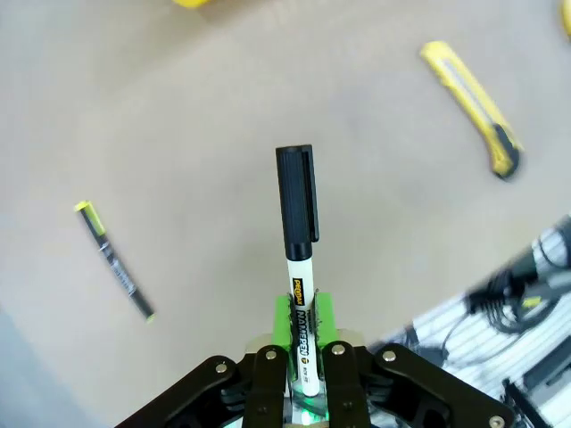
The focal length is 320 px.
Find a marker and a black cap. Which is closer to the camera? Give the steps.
Marker: at (84, 207), depth ≈ 27.0 cm
Black cap: at (296, 178), depth ≈ 12.8 cm
Comparison: 12.8 < 27.0
Answer: black cap
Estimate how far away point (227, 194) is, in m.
0.265
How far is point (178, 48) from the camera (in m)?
0.232
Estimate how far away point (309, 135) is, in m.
0.250
